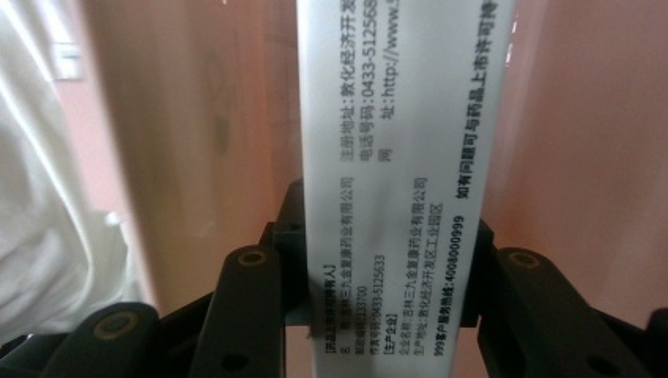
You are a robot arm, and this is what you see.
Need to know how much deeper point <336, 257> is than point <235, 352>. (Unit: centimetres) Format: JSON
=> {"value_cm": 2.2}
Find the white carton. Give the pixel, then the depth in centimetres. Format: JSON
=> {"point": [402, 158], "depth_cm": 6.3}
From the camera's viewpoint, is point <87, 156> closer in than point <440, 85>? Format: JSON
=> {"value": false}
